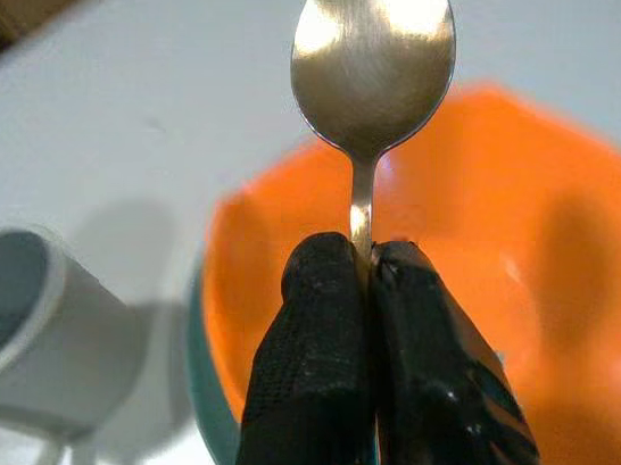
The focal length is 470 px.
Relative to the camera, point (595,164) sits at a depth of 7.1 in.
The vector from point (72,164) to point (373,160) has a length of 12.6 in.
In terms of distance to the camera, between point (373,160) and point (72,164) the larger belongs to point (72,164).
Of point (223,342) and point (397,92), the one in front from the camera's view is point (397,92).
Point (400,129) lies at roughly 4.4 in from the camera.
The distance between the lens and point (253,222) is 7.8 in.
